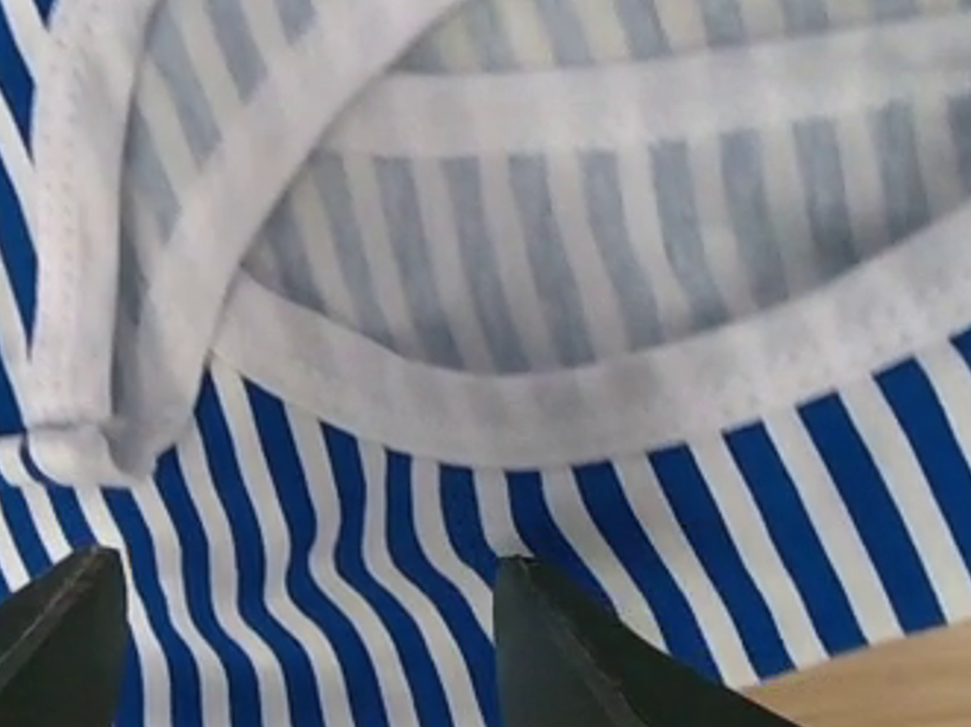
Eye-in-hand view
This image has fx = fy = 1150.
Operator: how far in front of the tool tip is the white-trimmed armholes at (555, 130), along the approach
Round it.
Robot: 5 cm
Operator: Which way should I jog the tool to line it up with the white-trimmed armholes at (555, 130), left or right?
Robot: right
